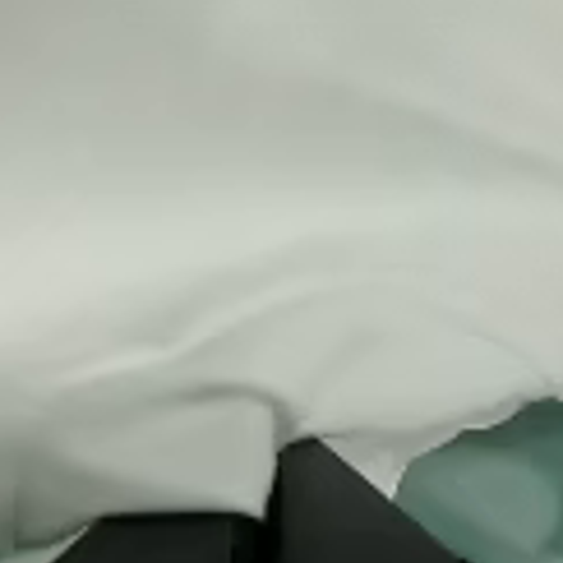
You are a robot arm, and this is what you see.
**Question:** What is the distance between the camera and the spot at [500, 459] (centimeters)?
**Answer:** 38.5

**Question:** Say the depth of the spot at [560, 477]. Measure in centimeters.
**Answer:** 42.7

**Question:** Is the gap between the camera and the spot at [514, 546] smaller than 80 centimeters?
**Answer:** yep

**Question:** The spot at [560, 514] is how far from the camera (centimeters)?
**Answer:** 44.3

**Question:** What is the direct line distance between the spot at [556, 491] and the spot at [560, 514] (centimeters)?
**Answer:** 1.8

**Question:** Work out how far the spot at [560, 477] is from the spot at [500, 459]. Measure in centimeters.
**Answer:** 5.4

